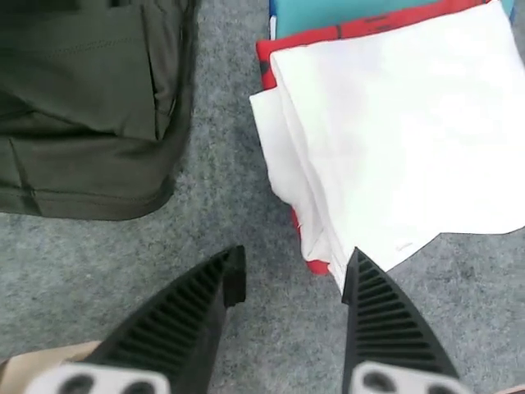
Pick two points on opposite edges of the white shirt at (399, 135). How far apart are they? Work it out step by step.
Real size ≈ 13.3 cm
Endpoints: (375, 33), (425, 244)
Apparent size = √((425 - 375)² + (244 - 33)²) = 217 px
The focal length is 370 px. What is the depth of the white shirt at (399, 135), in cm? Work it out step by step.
Depth = focal length × real size / apparent size = 370 × 13.3 / 217 = 22.7 cm
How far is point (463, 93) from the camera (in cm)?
22.4
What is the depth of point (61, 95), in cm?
21.3
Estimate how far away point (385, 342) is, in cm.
8.6
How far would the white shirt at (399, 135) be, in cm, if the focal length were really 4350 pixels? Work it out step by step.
Depth = focal length × real size / apparent size = 4350 × 13.3 / 217 = 266.6 cm
